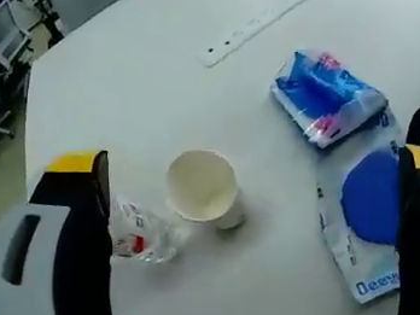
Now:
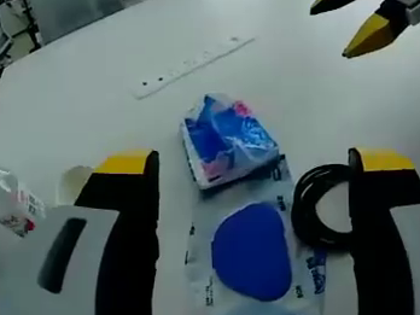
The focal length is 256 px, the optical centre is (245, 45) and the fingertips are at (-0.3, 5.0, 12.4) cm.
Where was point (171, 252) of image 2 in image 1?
[300, 222]
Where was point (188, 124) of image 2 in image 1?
[280, 84]
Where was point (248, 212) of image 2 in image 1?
[367, 162]
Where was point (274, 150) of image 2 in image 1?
[380, 96]
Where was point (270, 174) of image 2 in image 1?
[379, 121]
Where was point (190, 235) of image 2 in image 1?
[318, 198]
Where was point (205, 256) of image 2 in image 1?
[338, 216]
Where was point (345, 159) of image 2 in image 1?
out of view
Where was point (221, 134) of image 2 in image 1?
[331, 87]
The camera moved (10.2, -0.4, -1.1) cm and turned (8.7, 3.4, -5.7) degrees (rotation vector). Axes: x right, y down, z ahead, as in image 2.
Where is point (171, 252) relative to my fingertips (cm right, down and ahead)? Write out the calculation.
In image 1: (300, 222)
Lens distortion: too large to triangulate
Estimated depth ≈ 19.5 cm
Right of the camera ≈ -7.7 cm
Down from the camera ≈ 21.9 cm
Offset = (right, down, depth) - fingertips = (-7.7, 21.9, 19.5) - (-0.3, 5.0, 12.4) = (-7.4, 16.9, 7.1) cm
Between the fingers? no
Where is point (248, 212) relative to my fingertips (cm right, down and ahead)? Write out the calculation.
In image 1: (367, 162)
Lens distortion: too large to triangulate
Estimated depth ≈ 22.8 cm
Right of the camera ≈ 0.3 cm
Down from the camera ≈ 17.6 cm
Offset = (right, down, depth) - fingertips = (0.3, 17.6, 22.8) - (-0.3, 5.0, 12.4) = (0.6, 12.6, 10.4) cm
Between the fingers? no
